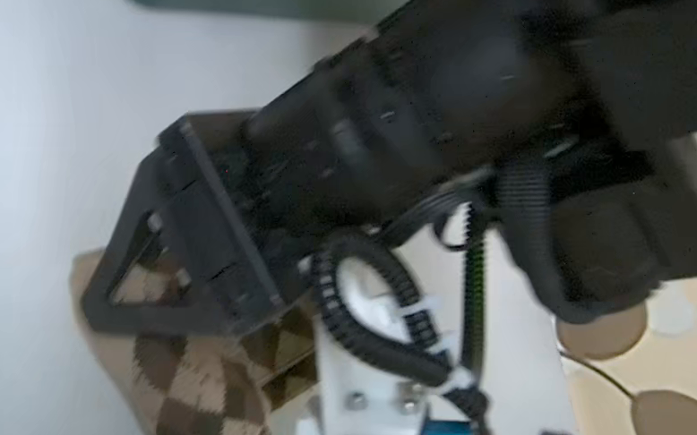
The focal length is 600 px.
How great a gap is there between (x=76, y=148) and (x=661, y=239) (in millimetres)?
236

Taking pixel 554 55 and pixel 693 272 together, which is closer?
pixel 554 55

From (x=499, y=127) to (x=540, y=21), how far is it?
0.03 metres

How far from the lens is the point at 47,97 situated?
0.864ft

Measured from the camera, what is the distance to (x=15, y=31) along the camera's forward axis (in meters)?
0.26

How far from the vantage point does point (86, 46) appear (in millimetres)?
285

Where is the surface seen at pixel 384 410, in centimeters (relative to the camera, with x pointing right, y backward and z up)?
(1.0, -22.2, -6.0)

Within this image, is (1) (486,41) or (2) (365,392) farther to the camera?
(2) (365,392)

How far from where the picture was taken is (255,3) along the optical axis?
36.4cm

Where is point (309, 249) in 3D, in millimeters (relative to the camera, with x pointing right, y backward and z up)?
(-14, -209, -9)

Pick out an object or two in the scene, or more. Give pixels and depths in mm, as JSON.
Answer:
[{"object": "argyle sock", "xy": [207, 406], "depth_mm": 268}]

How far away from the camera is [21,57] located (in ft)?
0.84

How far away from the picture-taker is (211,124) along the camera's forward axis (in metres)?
0.21

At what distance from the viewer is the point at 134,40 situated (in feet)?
1.02

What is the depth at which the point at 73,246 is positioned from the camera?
0.858 ft

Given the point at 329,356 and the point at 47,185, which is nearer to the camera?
the point at 329,356

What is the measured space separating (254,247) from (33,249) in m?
0.11

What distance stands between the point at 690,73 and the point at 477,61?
51 millimetres
